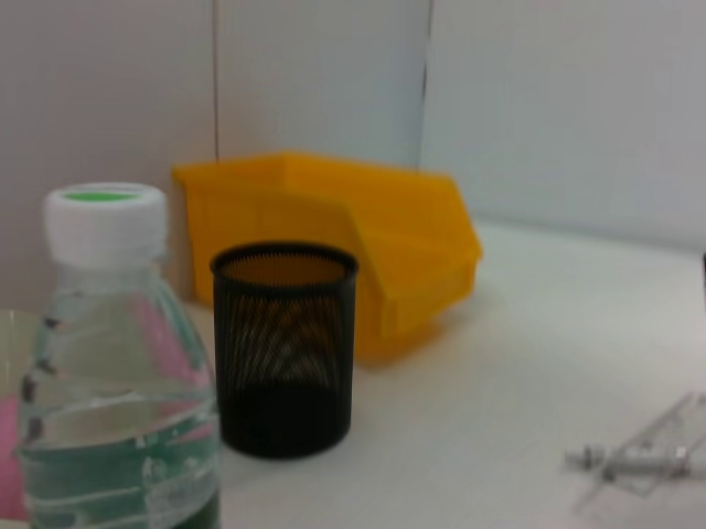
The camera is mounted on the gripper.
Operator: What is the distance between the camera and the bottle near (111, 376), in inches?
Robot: Depth: 7.6 in.
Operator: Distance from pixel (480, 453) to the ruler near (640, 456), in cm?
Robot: Roughly 8.6 cm in a straight line.
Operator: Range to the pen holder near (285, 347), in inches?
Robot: 13.7 in or so.
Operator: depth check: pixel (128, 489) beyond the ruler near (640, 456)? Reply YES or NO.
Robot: NO
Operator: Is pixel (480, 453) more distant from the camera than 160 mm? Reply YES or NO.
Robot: YES
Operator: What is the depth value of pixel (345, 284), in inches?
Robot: 13.8 in, roughly.
